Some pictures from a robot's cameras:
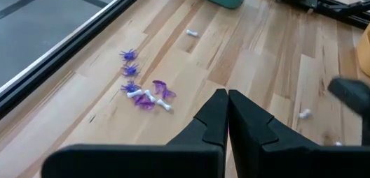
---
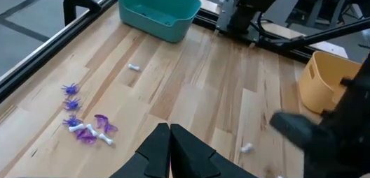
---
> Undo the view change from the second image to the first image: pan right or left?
Right.
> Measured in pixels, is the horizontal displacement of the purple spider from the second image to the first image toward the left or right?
Right.
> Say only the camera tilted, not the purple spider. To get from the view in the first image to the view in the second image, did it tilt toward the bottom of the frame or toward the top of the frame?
Toward the top of the frame.
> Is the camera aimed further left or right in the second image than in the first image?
Right.
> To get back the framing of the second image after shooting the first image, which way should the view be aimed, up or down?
Up.
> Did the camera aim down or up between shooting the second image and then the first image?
Down.
